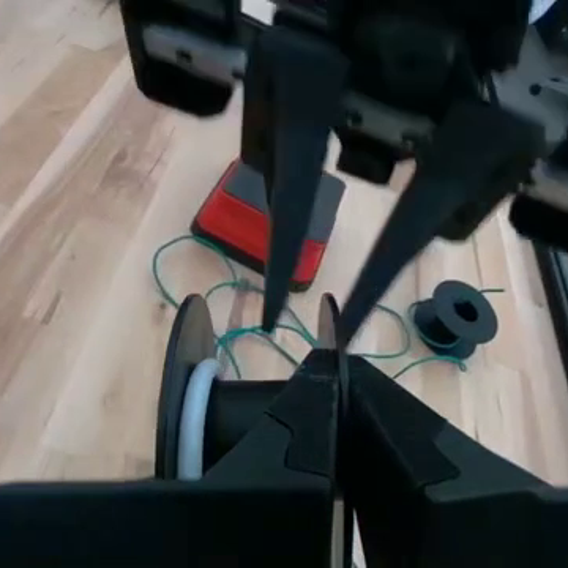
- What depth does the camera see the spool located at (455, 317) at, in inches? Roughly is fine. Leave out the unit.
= 18
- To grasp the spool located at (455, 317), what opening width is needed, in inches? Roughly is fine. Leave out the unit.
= 3
